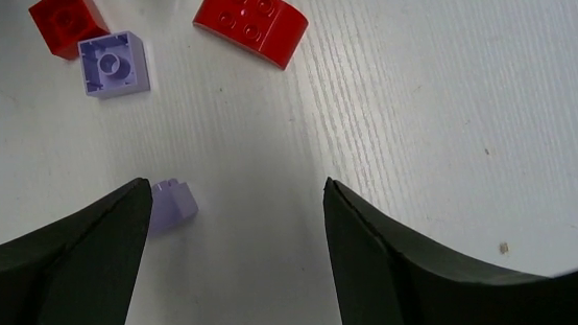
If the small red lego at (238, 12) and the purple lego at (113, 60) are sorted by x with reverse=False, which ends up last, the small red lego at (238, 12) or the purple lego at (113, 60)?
The small red lego.
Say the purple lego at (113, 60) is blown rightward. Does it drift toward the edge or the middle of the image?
The middle.
